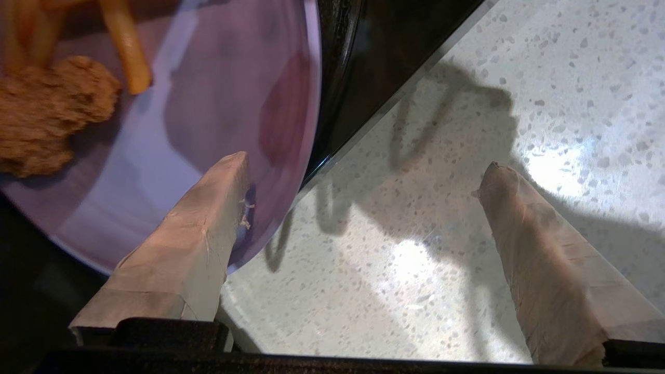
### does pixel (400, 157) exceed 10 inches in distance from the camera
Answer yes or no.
No.

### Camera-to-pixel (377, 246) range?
7.6 inches.

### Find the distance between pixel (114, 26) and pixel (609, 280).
7.8 inches.

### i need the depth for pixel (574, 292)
2.9 inches.

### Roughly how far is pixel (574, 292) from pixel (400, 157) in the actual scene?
4.2 inches.

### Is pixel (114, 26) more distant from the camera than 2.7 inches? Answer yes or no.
Yes.

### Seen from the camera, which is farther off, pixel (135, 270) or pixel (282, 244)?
Pixel (282, 244).

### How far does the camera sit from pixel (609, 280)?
3.0 inches.

